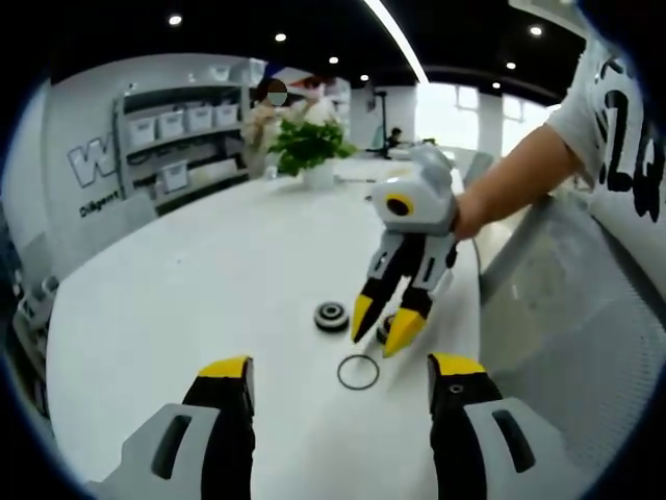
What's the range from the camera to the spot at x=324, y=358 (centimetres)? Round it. 22 cm
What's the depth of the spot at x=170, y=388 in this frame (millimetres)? 168 mm
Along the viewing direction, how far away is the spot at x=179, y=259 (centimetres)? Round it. 42 cm
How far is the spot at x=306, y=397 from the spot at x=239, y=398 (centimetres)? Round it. 15 cm
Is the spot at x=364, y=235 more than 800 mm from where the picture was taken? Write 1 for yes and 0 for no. 0
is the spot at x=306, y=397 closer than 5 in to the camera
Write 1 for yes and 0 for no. 0
